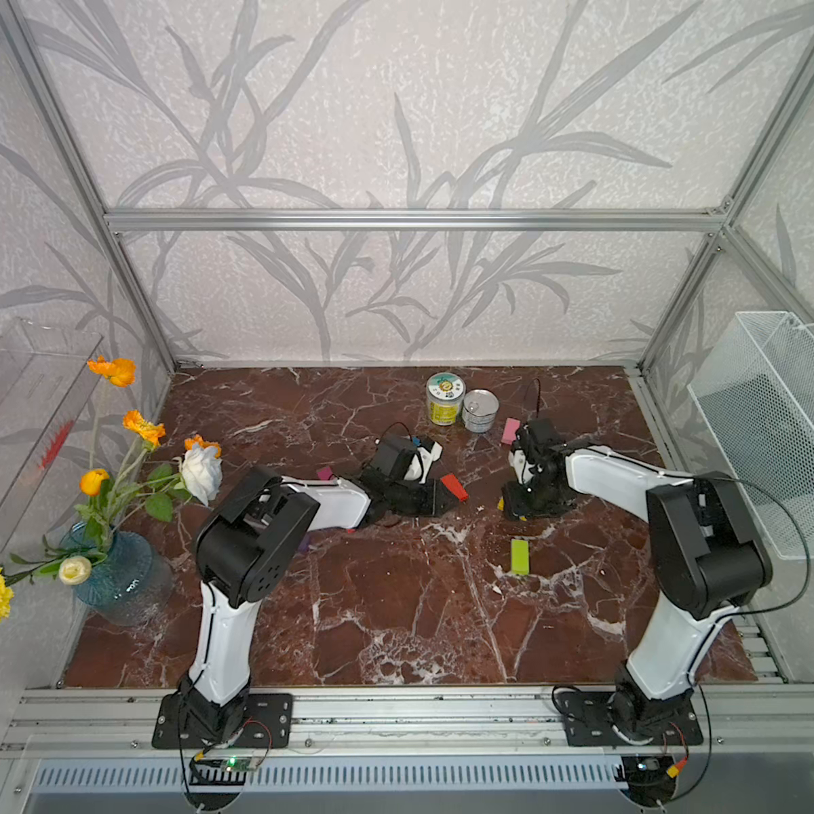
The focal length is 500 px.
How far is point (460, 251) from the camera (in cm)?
104.1
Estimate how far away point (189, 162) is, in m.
0.895
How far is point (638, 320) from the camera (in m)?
1.182
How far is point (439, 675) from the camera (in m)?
0.796
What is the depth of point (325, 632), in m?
0.841
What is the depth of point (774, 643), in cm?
87.1
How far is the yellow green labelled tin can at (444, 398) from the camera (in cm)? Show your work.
Actual size: about 12.6 cm
Opposite edges: (444, 370), (444, 427)
Size in the image = 427 - 370 = 57 px
Depth = focal length * actual size / size in the image = 500 * 12.6 / 57 = 110.5 cm
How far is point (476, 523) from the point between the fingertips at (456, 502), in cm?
6.4
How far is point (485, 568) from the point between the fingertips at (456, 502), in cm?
12.9
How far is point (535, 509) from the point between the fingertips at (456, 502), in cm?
15.0
